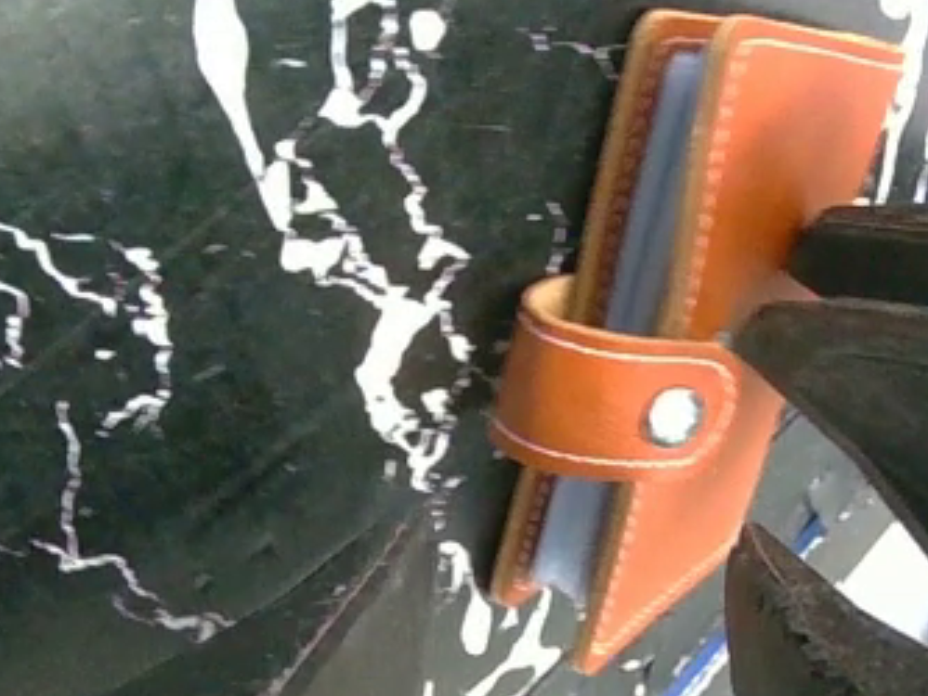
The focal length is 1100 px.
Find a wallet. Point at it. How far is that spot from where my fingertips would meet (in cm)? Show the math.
Where the fingertips would meet: pixel (574, 534), depth ~ 14.9 cm
Wallet: pixel (636, 421), depth ~ 15.2 cm
Forward = object depth - fingertip depth = 15.2 - 14.9 = 0.3 cm
Right of the fingertips ~ 0.9 cm
Down from the fingertips ~ -1.5 cm
Total distance = sqrt(forward**2 + right**2 + down**2) = sqrt(0.3**2 + 0.9**2 + (-1.5)**2) = 1.8 cm
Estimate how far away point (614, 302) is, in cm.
16.4
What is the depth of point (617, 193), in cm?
15.6
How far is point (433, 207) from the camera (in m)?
0.137
